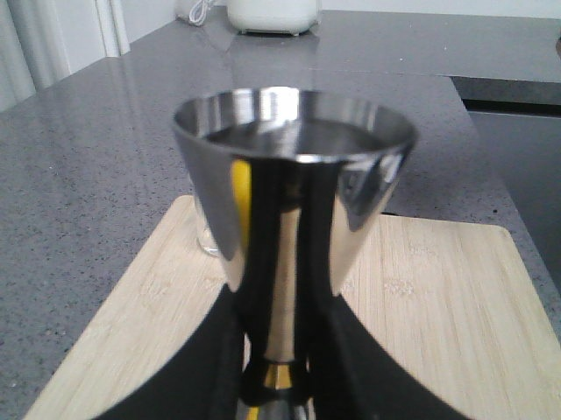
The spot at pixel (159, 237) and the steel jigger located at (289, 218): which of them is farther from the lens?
The spot at pixel (159, 237)
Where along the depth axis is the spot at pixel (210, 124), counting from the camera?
About 9.9 centimeters
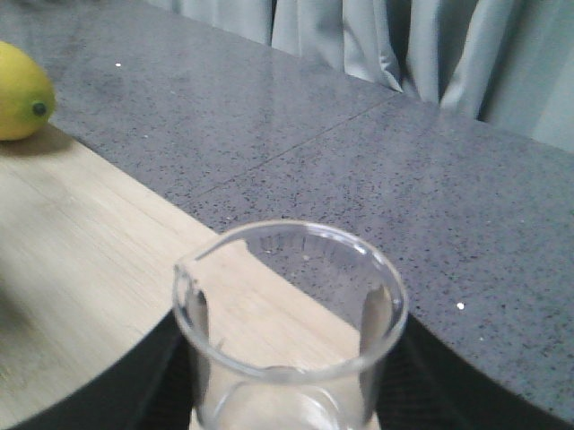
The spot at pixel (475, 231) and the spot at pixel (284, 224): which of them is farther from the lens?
The spot at pixel (475, 231)
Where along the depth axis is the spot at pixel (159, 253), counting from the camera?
About 22.9 centimeters
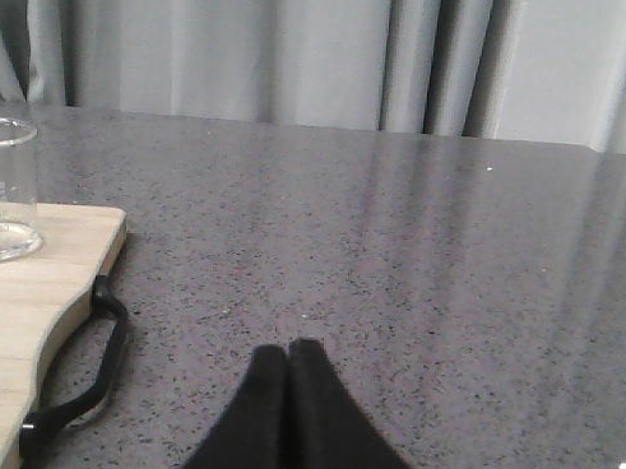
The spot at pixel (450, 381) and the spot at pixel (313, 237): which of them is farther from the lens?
The spot at pixel (313, 237)
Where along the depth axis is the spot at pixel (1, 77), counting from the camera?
About 65.7 centimeters
